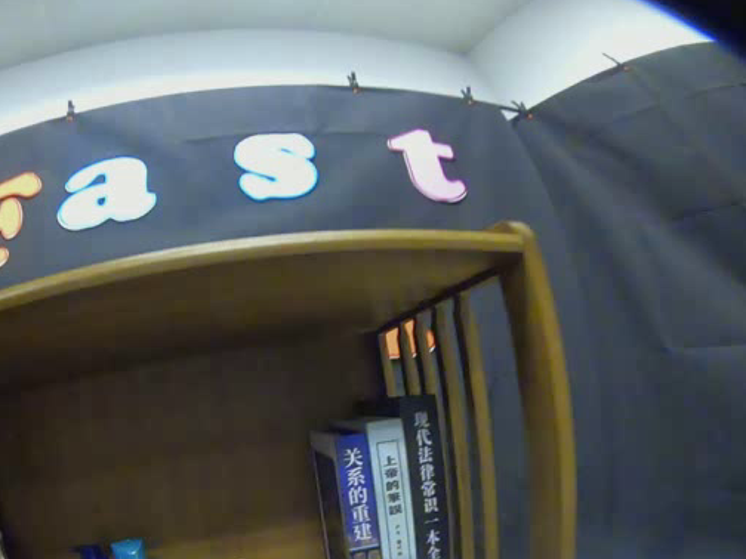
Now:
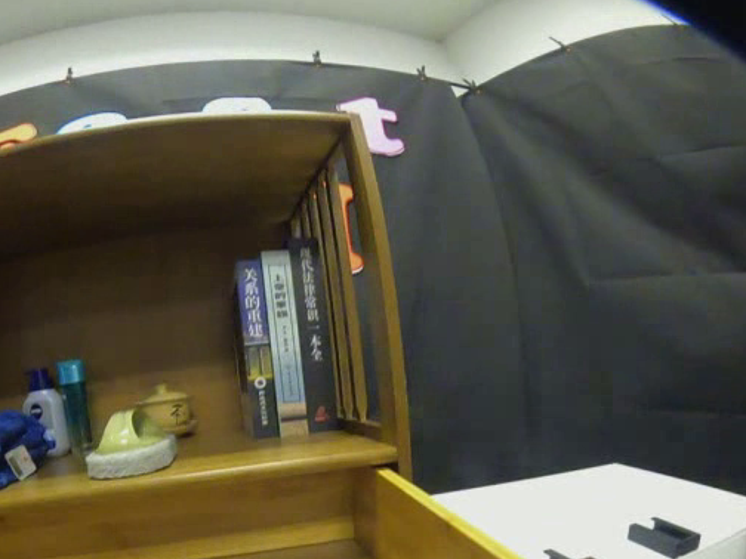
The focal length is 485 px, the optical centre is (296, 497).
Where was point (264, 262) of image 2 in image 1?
[370, 439]
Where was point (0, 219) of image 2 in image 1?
[2, 366]
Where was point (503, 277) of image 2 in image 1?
[581, 344]
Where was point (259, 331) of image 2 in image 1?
[367, 533]
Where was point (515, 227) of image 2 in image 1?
[590, 284]
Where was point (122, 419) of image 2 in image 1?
out of view
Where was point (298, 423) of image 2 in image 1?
out of view
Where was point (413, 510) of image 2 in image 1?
out of view
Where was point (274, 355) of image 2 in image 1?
out of view
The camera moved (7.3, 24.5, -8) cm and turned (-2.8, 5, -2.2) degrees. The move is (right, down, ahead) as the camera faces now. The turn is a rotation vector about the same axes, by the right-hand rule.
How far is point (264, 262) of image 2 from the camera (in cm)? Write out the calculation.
Same point in image 1: (370, 439)
Lens distortion: too large to triangulate
Depth by eye: about 53.1 cm
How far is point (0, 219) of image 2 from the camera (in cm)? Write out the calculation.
Same point in image 1: (2, 366)
Lens distortion: too large to triangulate
Depth by eye: about 45.3 cm
